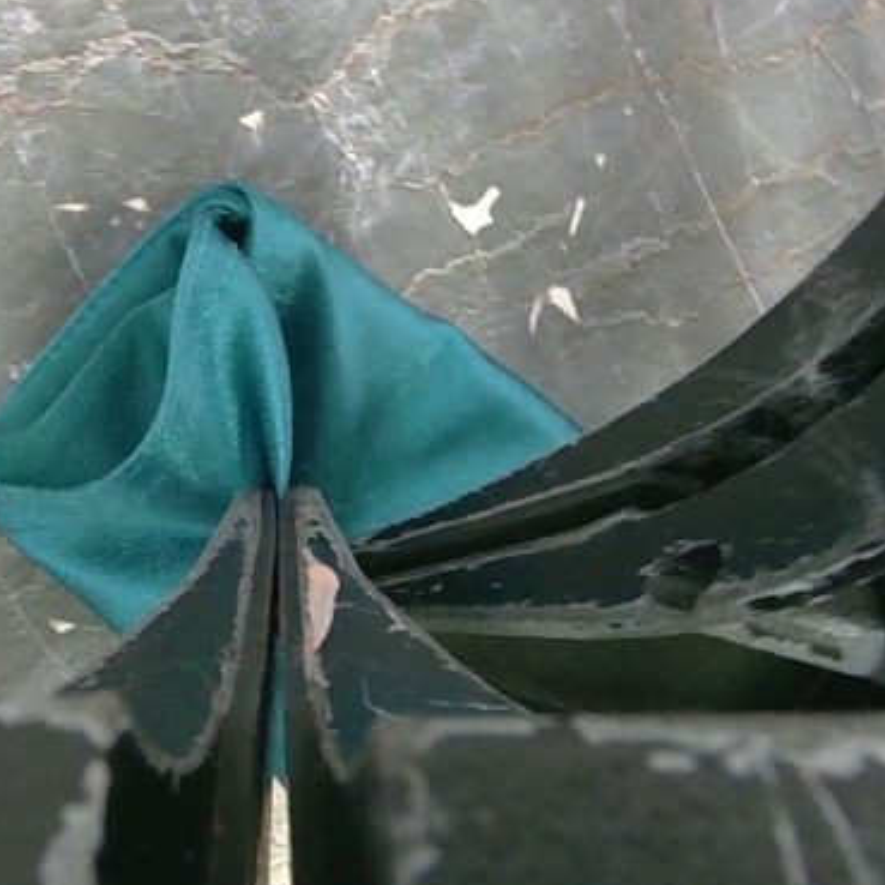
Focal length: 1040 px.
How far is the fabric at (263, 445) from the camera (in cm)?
17.1
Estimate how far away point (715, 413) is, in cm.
12.2
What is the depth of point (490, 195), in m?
0.199
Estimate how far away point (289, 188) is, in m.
0.185
